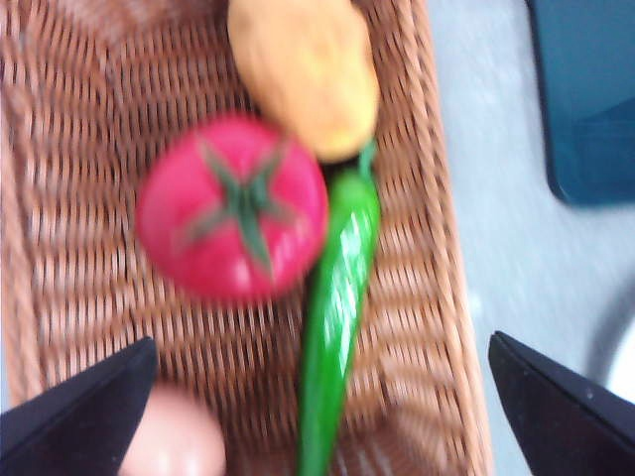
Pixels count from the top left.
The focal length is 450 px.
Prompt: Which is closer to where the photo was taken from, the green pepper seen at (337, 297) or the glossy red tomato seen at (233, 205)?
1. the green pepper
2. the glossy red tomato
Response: 2.

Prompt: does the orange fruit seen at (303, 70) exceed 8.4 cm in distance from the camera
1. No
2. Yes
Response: 2.

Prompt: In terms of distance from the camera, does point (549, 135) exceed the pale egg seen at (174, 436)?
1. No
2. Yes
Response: 2.

